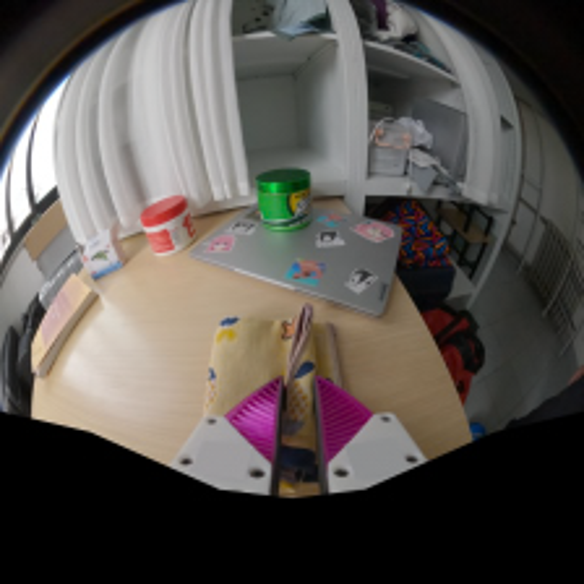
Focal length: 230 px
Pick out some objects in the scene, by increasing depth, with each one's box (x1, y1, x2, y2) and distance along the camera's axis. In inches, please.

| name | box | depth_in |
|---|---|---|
| silver laptop | [190, 206, 402, 315] | 12.0 |
| green jar | [256, 169, 313, 232] | 13.2 |
| white jar with red lid | [141, 196, 196, 256] | 13.5 |
| clear plastic bin | [368, 120, 409, 175] | 18.4 |
| colorful patterned bag | [383, 201, 451, 269] | 25.6 |
| red backpack | [422, 305, 485, 404] | 31.8 |

